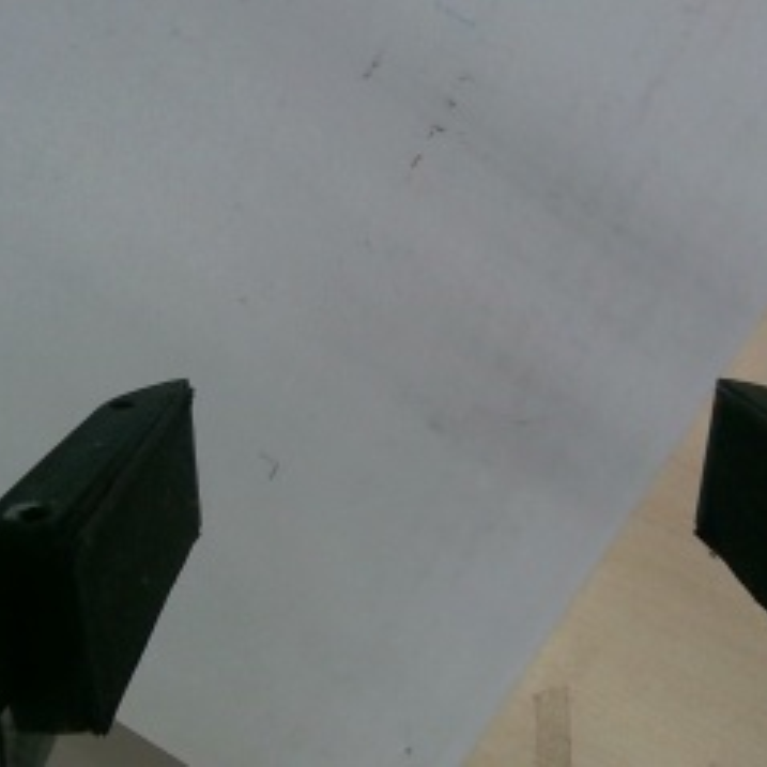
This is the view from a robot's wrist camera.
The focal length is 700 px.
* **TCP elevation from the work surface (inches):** 4.9
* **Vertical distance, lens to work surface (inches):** 9.3
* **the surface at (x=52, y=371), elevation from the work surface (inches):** 0.7
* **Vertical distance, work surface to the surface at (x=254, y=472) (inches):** 0.7
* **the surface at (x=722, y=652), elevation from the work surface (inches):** 0.0
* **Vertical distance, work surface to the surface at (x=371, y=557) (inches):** 0.7
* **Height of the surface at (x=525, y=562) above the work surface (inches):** 0.7
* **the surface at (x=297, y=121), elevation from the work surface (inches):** 0.7
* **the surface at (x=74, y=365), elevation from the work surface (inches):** 0.7
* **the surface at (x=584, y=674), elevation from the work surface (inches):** 0.0
